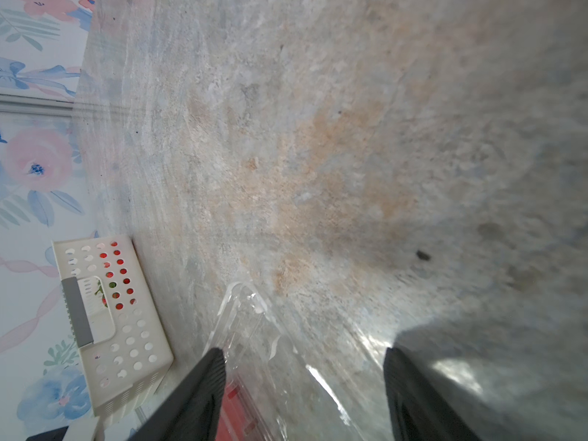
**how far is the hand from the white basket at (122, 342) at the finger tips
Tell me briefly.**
Estimated at 31.3 cm.

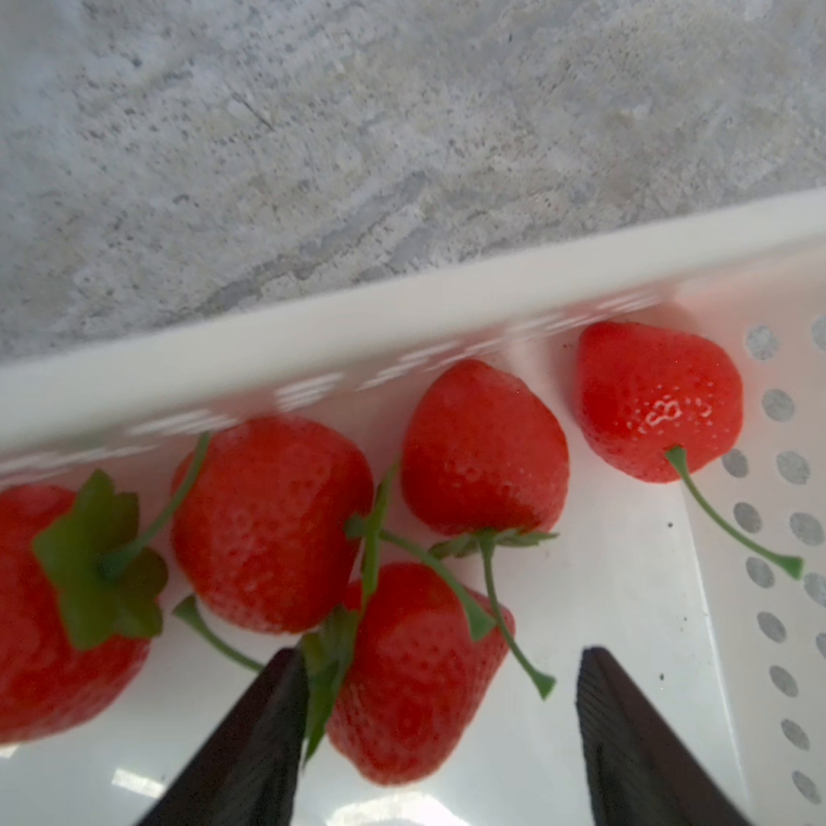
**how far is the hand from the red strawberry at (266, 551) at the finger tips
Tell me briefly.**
Estimated at 3.9 cm.

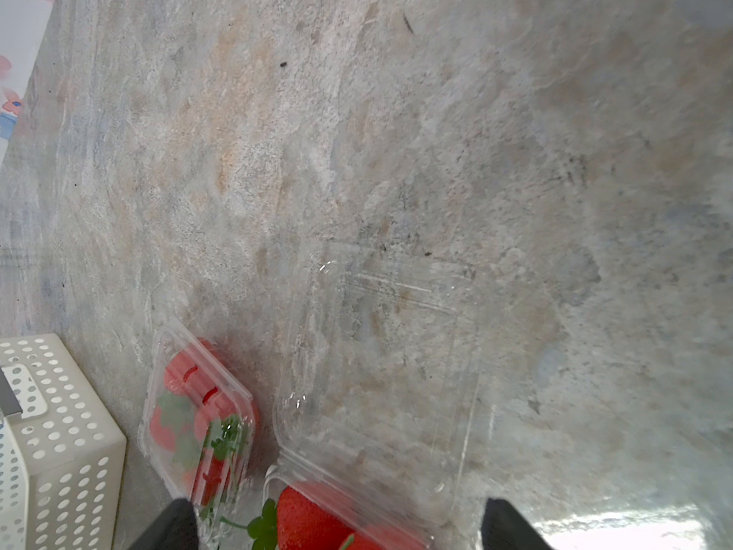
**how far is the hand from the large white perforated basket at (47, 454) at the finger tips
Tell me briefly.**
Estimated at 36.5 cm.

